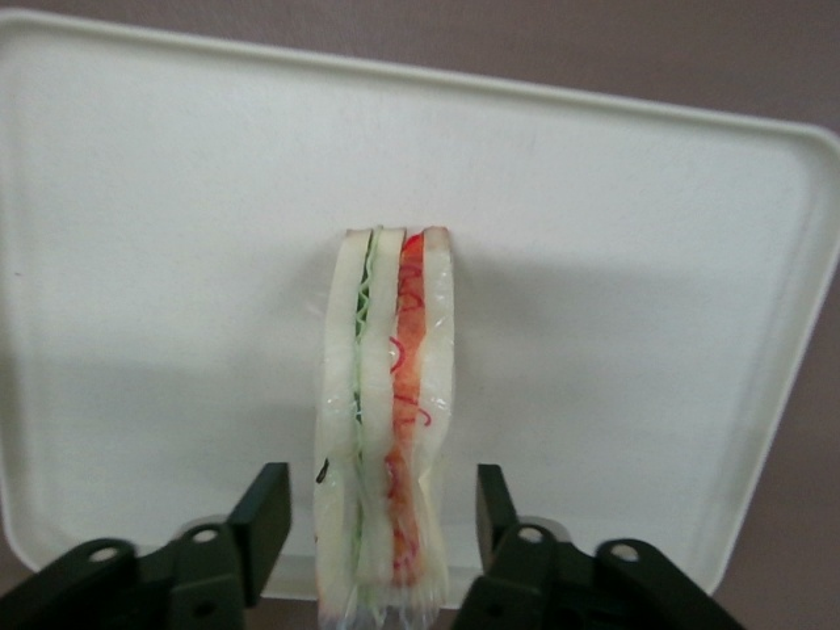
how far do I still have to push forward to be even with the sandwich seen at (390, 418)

0.017 meters.

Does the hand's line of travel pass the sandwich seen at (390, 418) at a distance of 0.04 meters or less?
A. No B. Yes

B.

